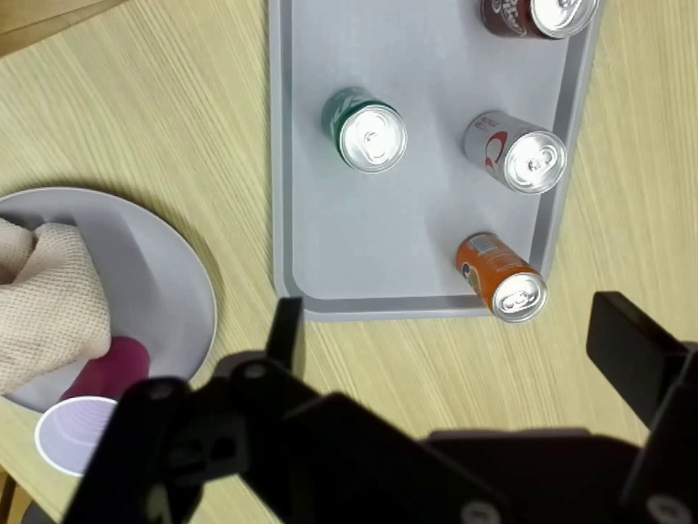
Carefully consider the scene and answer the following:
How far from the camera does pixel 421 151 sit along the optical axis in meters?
0.532

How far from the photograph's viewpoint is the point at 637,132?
1.828ft

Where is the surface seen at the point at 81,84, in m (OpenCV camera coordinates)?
(-0.236, -0.157, 0.466)

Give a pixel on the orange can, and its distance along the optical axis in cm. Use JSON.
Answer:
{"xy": [495, 272], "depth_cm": 50.2}

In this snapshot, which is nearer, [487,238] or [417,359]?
[487,238]

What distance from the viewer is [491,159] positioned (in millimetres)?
461

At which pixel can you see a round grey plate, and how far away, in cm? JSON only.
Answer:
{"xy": [171, 291], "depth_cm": 55.1}

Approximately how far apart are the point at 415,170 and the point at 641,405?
42.5 centimetres

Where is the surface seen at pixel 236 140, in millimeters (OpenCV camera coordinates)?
(-107, -115, 504)

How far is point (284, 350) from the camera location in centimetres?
12.8

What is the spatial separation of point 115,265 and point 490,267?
14.59 inches

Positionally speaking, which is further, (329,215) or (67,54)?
(329,215)

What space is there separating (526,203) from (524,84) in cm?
12.3

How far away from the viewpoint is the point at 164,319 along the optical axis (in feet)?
1.848

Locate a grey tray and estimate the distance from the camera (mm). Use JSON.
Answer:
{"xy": [386, 240], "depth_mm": 565}

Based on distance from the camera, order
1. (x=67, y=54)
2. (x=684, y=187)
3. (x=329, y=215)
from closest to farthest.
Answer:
1. (x=67, y=54)
2. (x=329, y=215)
3. (x=684, y=187)

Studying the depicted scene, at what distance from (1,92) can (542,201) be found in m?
0.529

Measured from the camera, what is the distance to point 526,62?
20.10 inches

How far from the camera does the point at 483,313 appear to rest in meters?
0.604

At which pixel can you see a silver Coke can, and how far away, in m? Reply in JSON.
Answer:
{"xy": [488, 142], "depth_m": 0.473}

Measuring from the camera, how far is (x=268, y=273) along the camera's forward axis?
56.3 centimetres
